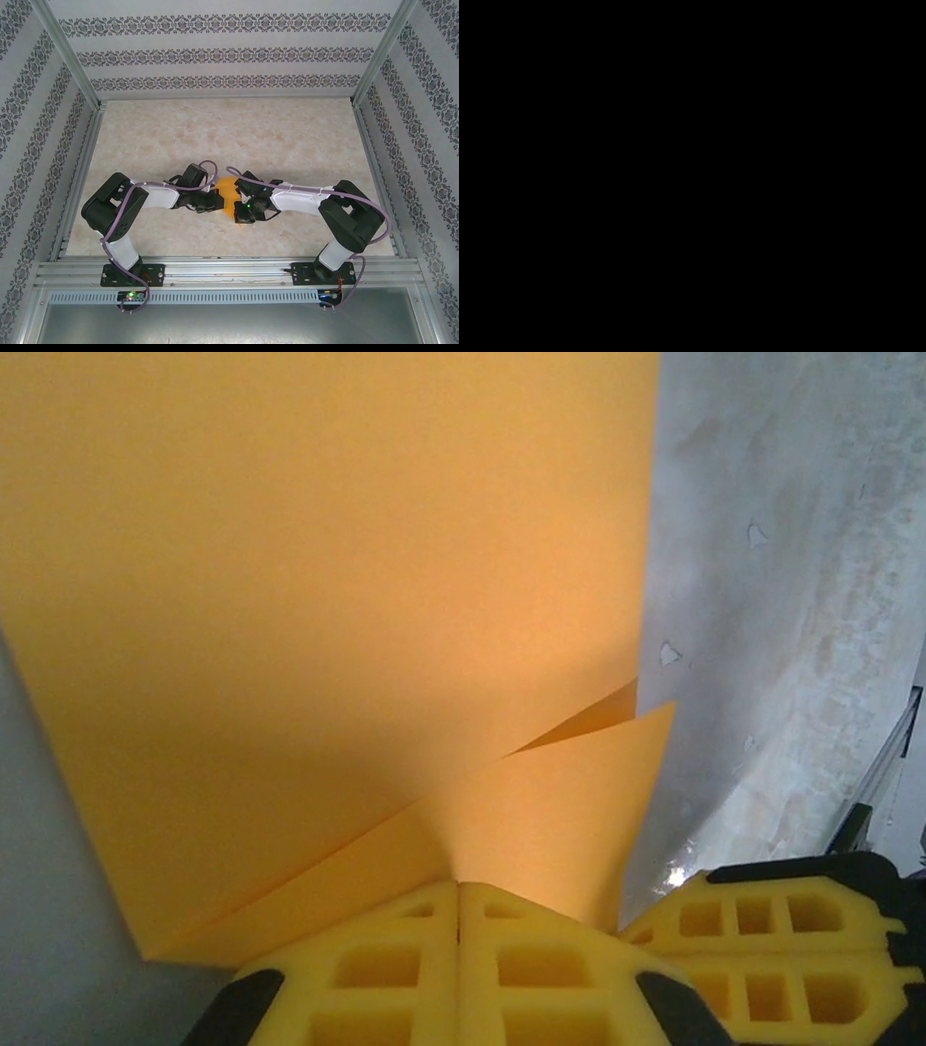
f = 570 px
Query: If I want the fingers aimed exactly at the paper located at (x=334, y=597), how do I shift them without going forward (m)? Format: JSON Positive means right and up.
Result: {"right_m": -0.015, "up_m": 0.054}
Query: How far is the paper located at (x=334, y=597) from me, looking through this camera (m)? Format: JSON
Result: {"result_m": 0.065}
